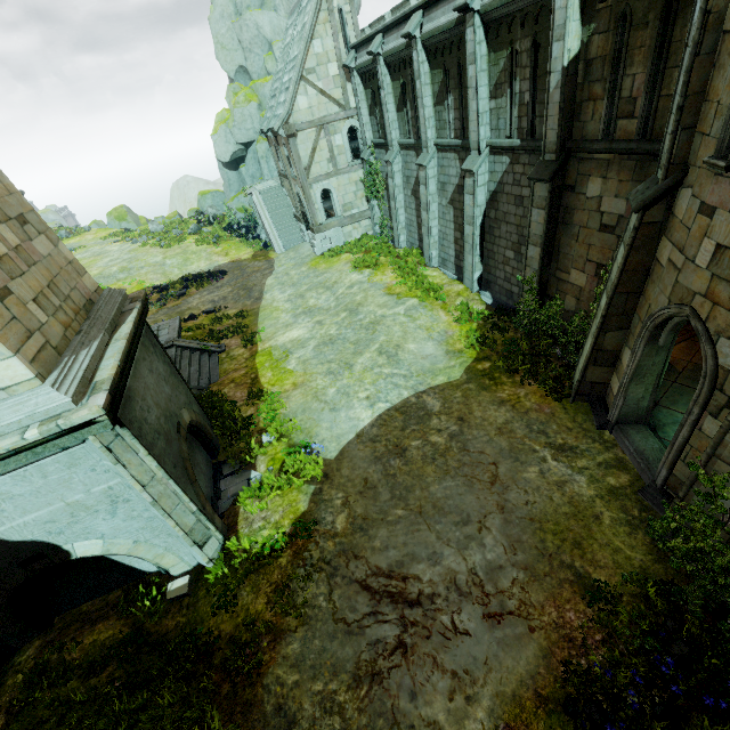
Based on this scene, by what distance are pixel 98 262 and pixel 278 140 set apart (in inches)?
829

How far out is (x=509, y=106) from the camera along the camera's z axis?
11719 mm

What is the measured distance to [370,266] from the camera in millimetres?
20266

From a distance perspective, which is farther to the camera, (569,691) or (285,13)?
(285,13)

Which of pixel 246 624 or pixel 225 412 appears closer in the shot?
pixel 246 624

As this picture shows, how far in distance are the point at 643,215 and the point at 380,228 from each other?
1886 centimetres

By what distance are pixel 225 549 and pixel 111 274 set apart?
29374 millimetres

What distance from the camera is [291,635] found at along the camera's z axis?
6.97 m

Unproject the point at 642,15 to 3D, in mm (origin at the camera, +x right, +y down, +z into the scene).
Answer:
(5823, -7330, 7652)

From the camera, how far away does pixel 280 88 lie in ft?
75.5

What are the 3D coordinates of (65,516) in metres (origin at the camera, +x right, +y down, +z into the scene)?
(-5.38, 2.72, 6.56)

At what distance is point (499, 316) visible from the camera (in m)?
14.3

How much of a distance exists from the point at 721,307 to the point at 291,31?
28.3 meters

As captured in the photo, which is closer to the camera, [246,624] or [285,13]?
[246,624]

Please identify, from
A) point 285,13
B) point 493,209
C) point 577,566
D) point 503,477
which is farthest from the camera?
point 285,13

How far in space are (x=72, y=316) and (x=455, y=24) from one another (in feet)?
47.0

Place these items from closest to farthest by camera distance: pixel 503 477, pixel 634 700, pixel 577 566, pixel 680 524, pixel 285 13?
pixel 634 700 → pixel 680 524 → pixel 577 566 → pixel 503 477 → pixel 285 13

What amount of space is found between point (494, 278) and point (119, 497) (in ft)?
47.0

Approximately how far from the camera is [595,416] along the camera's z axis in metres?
9.76

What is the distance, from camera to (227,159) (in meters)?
34.2

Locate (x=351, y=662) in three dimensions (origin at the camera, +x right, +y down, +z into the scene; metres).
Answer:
(-0.24, 5.39, 6.62)

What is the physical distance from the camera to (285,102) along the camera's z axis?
66.5 feet

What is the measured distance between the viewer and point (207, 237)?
107 ft
